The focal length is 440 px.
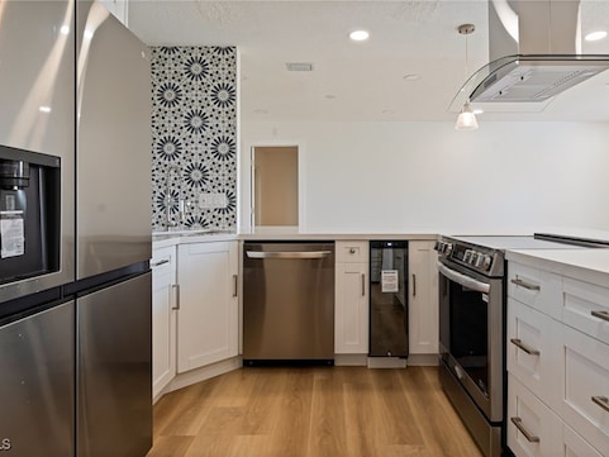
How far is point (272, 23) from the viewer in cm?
302

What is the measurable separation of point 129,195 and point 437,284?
205 cm

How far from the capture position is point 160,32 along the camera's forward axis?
126 inches

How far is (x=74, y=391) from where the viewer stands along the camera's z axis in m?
1.24

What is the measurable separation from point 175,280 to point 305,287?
845 millimetres

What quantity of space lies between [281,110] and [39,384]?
17.7 feet

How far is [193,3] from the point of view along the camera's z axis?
2757 millimetres

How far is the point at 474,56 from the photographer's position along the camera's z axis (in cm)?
356

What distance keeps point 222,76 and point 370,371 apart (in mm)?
2429

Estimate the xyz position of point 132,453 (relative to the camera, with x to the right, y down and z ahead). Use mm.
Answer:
(-592, 782, 1596)

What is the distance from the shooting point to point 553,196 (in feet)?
21.8

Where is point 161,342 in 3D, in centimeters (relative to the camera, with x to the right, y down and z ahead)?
(-73, 59, 236)

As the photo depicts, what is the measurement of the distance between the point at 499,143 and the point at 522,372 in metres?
5.85

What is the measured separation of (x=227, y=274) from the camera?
2.86 m

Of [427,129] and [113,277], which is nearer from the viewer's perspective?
[113,277]

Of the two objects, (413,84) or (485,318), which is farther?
(413,84)

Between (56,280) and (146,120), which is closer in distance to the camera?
(56,280)

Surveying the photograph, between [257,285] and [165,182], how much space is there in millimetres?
1169

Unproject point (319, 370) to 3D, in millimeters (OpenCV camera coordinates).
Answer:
(105, 931, 2916)

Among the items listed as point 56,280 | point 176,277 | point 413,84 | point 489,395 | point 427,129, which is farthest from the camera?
point 427,129

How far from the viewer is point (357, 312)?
2945 millimetres

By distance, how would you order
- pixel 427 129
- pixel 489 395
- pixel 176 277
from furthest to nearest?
pixel 427 129
pixel 176 277
pixel 489 395

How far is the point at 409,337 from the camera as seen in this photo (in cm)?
291
